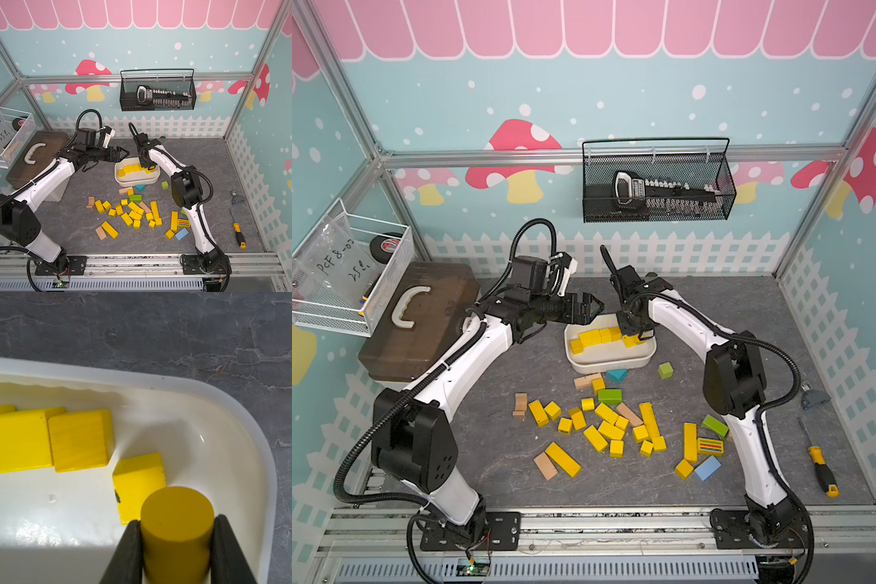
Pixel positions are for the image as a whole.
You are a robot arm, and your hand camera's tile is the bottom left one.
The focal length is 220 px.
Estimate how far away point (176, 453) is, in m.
0.16
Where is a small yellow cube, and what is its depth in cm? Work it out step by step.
Location: (138, 475)
Edges: (115, 493), (166, 483)
Span in pixels = √((166 − 115)² + (493 − 483)²) = 52 px
Real span ≈ 3.0 cm
Depth = focal length × real span ÷ span in pixels = 220 × 3.0 ÷ 52 = 12.7 cm
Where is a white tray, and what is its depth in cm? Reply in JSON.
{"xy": [236, 407], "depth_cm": 10.2}
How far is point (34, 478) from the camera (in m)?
0.15
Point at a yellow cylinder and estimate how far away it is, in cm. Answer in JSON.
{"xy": [177, 511], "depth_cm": 8.6}
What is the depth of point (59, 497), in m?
0.15
